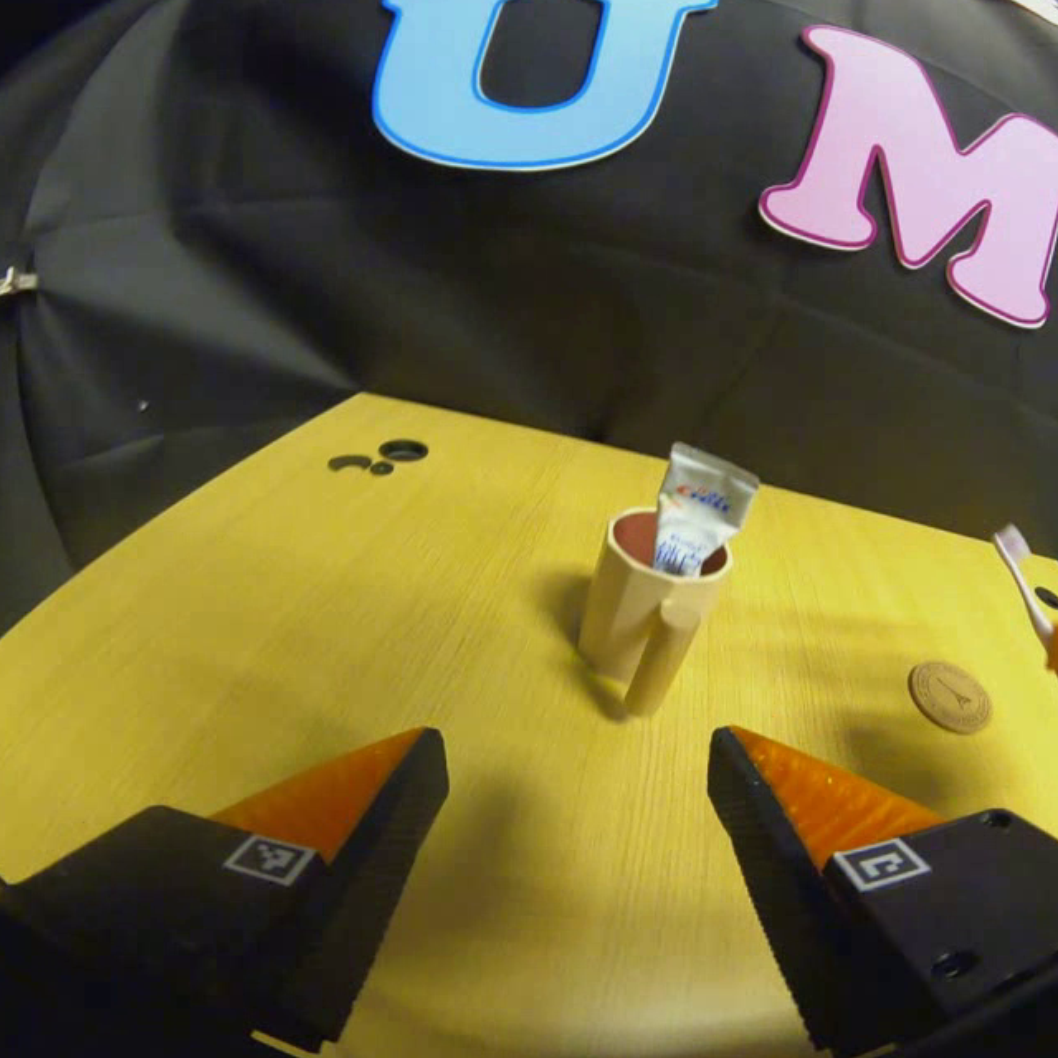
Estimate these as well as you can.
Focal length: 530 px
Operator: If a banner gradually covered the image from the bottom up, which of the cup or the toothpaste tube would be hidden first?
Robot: the cup
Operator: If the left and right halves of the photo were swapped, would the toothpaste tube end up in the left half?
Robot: yes
